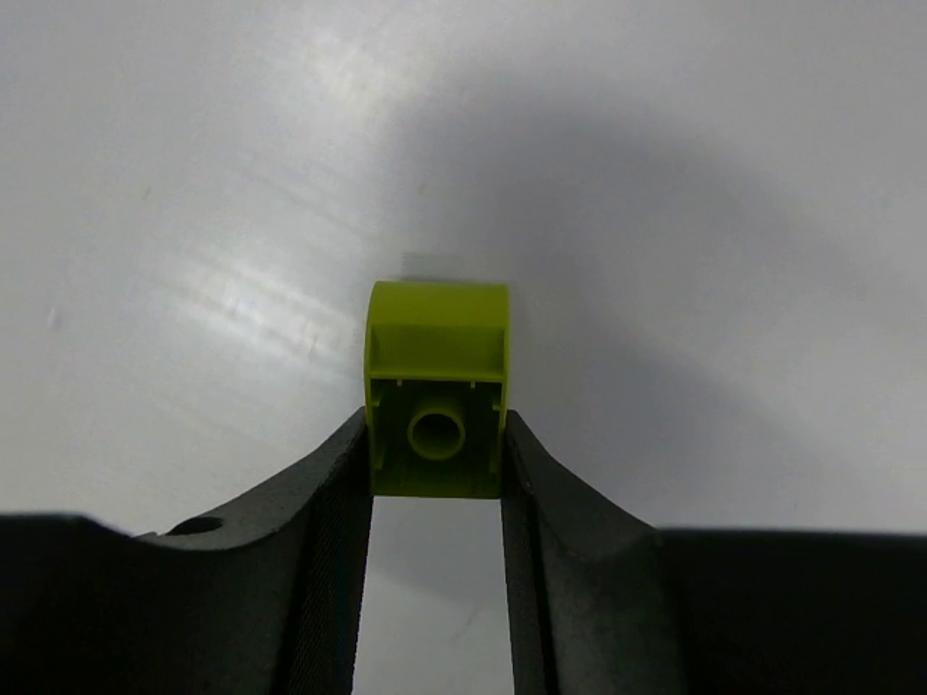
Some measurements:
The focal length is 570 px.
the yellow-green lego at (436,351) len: 1.9 inches
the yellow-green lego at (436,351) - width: 1.2 inches
